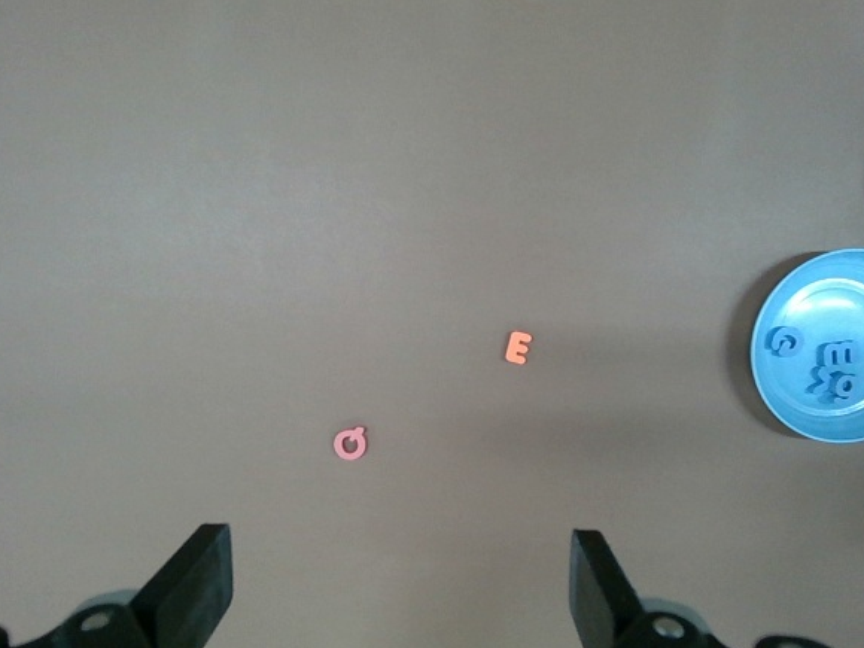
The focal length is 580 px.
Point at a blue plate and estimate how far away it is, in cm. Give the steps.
Pixel: (831, 328)
Opposite edges: (830, 253), (830, 441)
Apparent size = 441 - 253 = 188 px
Real size: about 19.4 cm
Distance = focal length * real size / apparent size = 580 * 19.4 / 188 = 59.9 cm
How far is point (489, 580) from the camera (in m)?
0.631
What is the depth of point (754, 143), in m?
0.583
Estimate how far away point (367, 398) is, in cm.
60.9
